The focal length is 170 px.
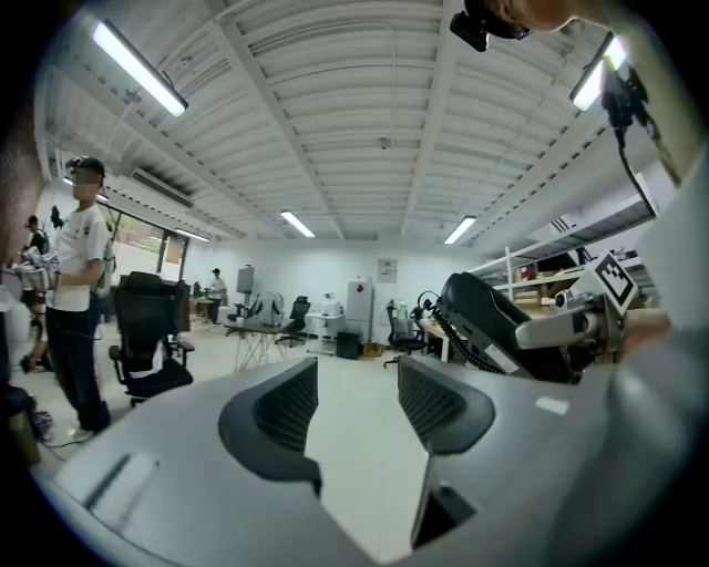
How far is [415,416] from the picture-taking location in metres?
0.07

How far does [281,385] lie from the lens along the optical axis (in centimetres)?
5.8

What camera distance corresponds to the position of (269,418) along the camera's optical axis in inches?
1.91

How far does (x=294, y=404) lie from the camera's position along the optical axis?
6.5 cm

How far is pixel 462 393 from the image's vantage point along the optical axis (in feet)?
0.15

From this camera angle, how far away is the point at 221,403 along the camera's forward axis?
3.7 centimetres

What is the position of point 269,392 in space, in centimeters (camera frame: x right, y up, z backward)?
(-3.1, -4.1, -5.1)

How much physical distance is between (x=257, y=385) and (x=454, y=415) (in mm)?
72

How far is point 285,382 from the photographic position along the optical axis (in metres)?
0.06

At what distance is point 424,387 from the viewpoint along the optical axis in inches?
2.54

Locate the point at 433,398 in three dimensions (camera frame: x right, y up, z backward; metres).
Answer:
(0.033, -0.050, -0.058)

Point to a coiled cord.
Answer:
(469, 354)
